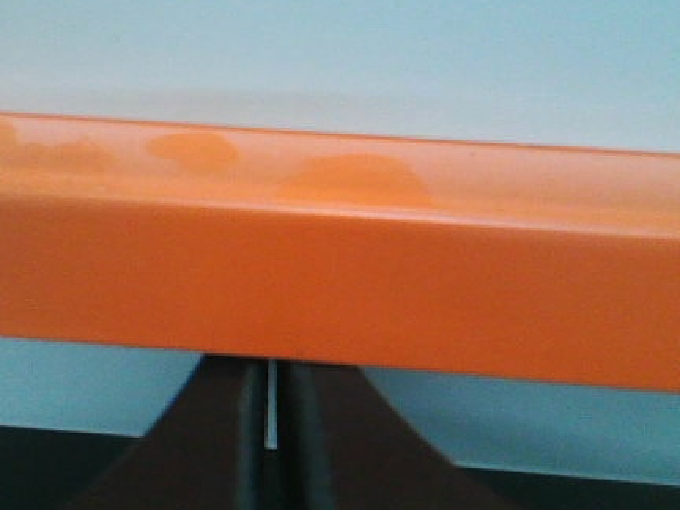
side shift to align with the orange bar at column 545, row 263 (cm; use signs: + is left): -3
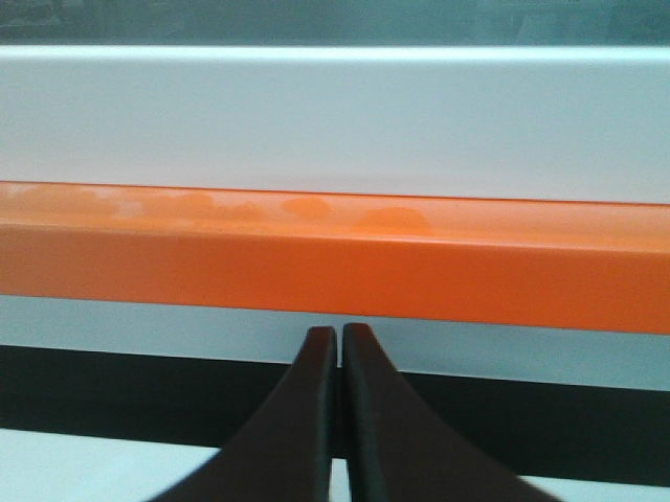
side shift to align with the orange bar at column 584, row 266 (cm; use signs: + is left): -5
